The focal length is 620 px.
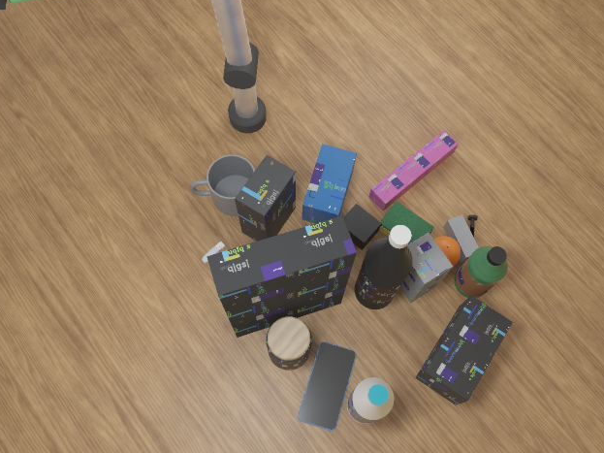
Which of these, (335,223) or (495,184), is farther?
(495,184)

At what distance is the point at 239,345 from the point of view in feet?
3.640

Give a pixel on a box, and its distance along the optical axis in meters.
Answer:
[329, 184], 1.145 meters

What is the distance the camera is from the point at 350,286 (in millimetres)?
1151

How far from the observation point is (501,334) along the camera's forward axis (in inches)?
40.82

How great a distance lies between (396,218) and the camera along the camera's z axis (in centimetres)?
116.5

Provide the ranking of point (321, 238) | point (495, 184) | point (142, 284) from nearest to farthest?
point (321, 238)
point (142, 284)
point (495, 184)

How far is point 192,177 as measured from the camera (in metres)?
1.227

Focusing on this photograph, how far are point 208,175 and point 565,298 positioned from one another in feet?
2.332

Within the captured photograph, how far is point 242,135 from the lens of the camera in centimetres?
126.2

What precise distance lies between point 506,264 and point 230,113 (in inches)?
23.90

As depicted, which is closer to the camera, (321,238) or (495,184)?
(321,238)

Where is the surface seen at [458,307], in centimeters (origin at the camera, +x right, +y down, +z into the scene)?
(29.2, 15.2, 113.8)

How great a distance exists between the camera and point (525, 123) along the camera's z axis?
50.52 inches

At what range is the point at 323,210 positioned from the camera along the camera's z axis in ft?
3.695

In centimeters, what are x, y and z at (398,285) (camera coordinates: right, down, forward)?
(15.9, 9.7, 100.2)

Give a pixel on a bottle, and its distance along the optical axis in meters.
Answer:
[481,271], 1.035 meters

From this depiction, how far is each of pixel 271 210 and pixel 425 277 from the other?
0.282 metres

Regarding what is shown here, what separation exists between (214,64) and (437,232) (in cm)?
58.8

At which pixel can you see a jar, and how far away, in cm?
[289,342], 100.1 cm
